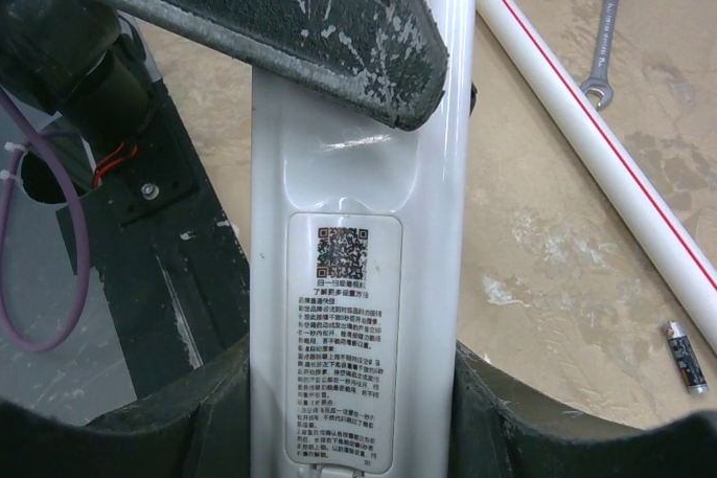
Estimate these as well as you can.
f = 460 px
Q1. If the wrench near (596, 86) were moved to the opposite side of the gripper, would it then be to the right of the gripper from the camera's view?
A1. No.

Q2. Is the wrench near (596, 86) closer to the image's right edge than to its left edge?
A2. Yes.

